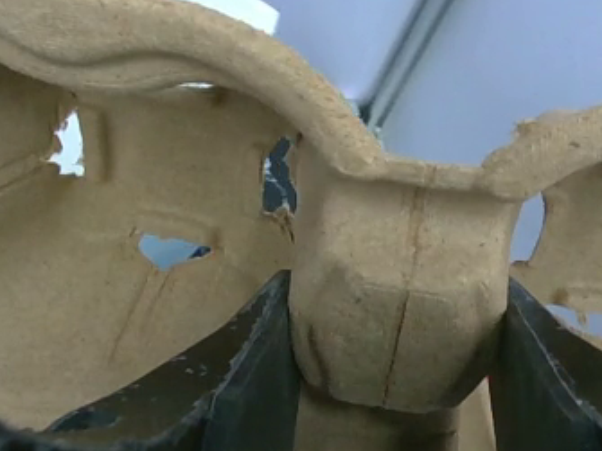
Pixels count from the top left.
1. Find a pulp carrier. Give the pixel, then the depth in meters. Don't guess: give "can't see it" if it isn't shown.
[90, 205], 0.174 m
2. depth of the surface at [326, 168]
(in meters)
0.115 m
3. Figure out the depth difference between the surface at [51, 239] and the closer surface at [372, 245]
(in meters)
0.053 m
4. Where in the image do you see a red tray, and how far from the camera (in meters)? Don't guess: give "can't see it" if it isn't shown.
can't see it
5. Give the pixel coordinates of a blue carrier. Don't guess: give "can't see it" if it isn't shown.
can't see it
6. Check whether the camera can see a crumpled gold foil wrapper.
No
